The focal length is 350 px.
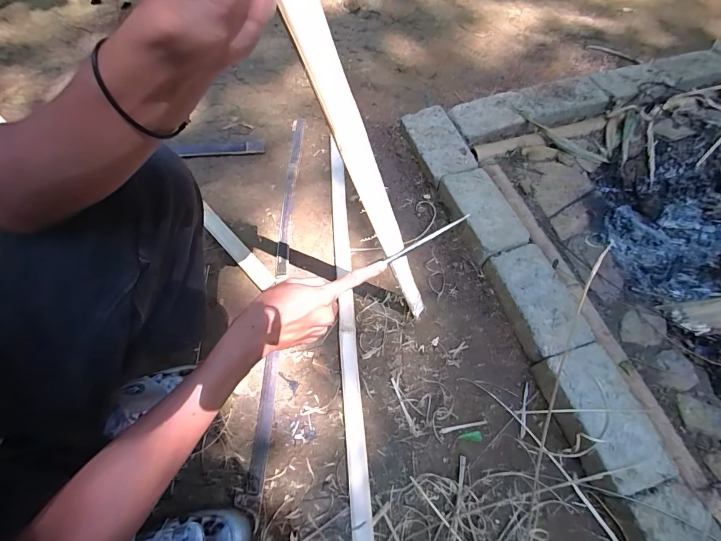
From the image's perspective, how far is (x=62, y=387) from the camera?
0.370 meters

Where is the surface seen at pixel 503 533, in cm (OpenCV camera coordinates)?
(21.7, 39.8, 53.1)

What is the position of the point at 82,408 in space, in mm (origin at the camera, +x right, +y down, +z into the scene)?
(-297, 147, 375)

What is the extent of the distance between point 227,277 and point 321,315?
403 millimetres

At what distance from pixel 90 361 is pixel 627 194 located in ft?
3.536

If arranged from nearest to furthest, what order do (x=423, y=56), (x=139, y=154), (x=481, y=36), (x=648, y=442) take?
(x=139, y=154), (x=648, y=442), (x=423, y=56), (x=481, y=36)

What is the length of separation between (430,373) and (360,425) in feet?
0.515

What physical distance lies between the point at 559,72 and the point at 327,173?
2.697ft

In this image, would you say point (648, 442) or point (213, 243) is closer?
point (648, 442)

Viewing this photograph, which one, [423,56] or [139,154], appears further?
[423,56]

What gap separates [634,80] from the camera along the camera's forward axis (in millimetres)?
921

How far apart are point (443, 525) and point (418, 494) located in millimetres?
52

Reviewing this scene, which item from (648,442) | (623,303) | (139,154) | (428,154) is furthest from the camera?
(428,154)

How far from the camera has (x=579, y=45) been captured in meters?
1.147

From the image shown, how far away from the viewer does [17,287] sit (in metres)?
0.341

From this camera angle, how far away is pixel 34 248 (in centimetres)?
32.6

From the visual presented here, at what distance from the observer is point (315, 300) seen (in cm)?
38.7

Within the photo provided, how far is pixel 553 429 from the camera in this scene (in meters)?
0.615

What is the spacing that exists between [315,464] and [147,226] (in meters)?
0.451

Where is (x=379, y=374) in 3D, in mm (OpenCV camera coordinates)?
(35, 192, 649)

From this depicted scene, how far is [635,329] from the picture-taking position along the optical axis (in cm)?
63.9

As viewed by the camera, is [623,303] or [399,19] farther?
[399,19]

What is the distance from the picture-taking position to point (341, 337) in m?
0.654
